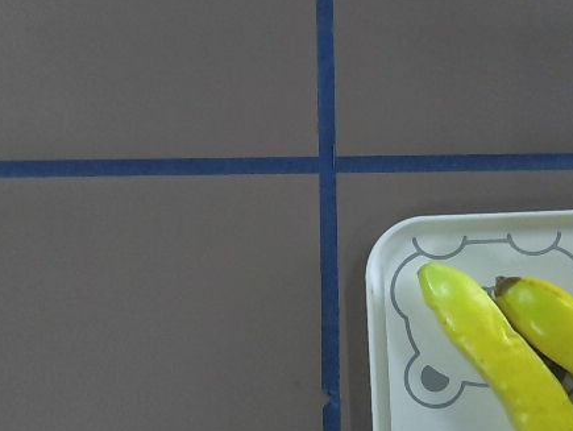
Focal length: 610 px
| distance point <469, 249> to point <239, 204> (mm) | 136 |
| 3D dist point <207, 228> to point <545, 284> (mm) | 191 |
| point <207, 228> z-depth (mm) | 359 |
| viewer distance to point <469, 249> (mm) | 349 |
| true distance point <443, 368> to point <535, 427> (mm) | 58 |
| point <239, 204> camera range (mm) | 359 |
